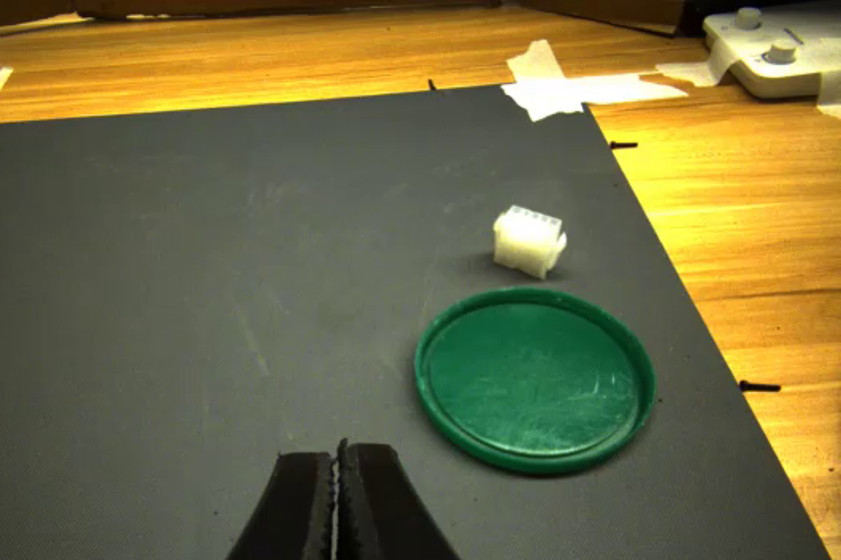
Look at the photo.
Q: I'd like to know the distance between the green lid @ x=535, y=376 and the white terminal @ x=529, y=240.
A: 0.063 m
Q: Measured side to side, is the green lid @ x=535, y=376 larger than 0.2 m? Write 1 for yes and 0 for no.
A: 0
